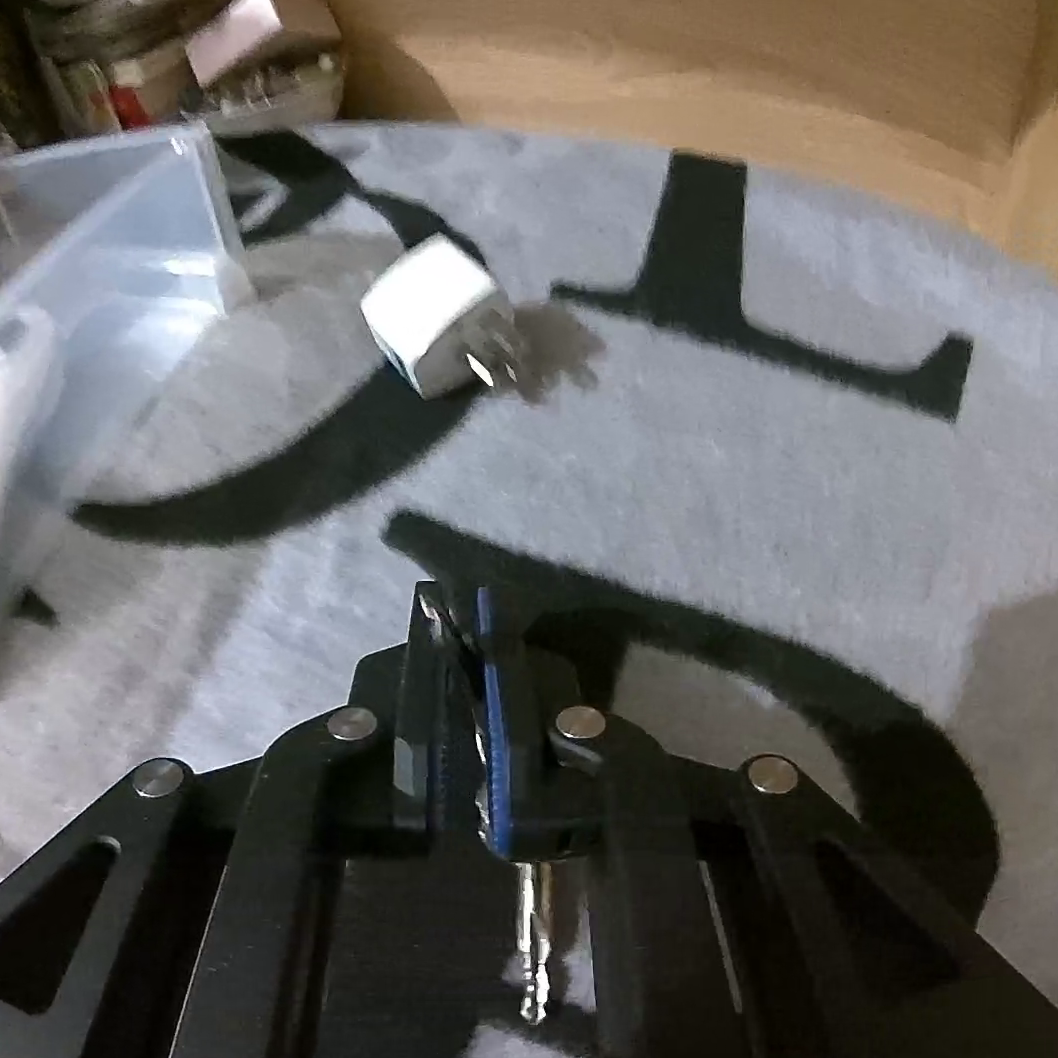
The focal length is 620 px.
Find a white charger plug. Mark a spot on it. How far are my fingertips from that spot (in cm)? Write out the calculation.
Where the fingertips would meet: at (458, 624), depth ≈ 12.9 cm
White charger plug: at (439, 315), depth ≈ 17.6 cm
Ahead = object depth - fingertip depth = 17.6 - 12.9 = 4.7 cm
Right of the fingertips ≈ -0.5 cm
Down from the fingertips ≈ -7.6 cm
Straight-line distance = √(ahead² + right² + down²) = √(4.7² + (-0.5)² + (-7.6)²) = 8.9 cm
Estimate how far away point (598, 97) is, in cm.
32.4
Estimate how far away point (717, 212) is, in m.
0.250
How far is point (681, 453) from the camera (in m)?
0.173
